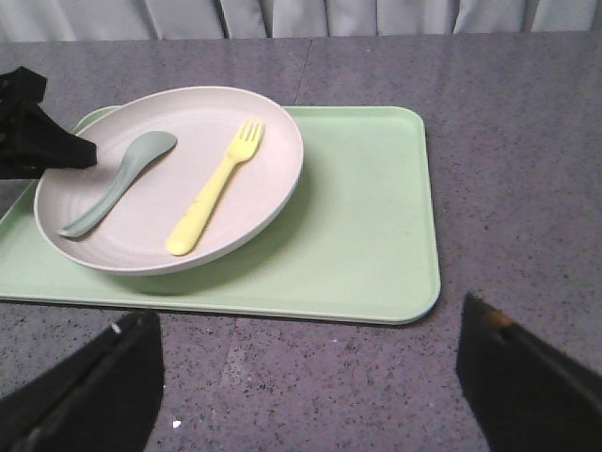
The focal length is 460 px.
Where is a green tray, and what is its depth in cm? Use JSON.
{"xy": [348, 253], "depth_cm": 37.1}
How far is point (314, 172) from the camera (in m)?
0.448
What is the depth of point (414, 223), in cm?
38.8
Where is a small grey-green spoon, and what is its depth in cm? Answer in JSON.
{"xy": [151, 145], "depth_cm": 47.4}
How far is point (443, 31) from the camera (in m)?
0.643
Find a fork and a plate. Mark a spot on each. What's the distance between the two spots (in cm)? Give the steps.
Fork: at (184, 237), depth ≈ 38.9 cm
Plate: at (203, 115), depth ≈ 48.9 cm
Offset across the image ≈ 12.4 cm
Depth offset = 48.9 − 38.9 = 10.0 cm
Total distance = √(offset across the image² + depth offset²) = √(12.4² + 10.0²) = 15.9 cm
